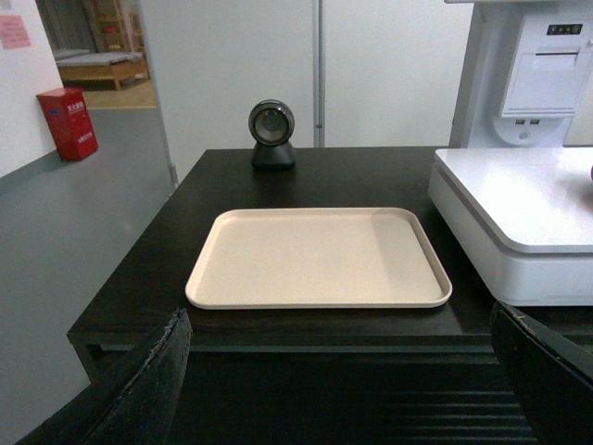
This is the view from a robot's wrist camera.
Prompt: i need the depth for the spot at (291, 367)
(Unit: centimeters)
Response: 40.0cm or so.

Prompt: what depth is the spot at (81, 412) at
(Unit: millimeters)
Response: Maybe 66mm.

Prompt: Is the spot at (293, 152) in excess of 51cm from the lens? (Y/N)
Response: Y

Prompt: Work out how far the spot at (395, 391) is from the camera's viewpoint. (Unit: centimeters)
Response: It's about 41.1cm away.

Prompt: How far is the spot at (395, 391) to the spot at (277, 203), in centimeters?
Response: My estimate is 35.4cm.

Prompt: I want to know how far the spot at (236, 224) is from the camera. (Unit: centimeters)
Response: Depth: 57.3cm.

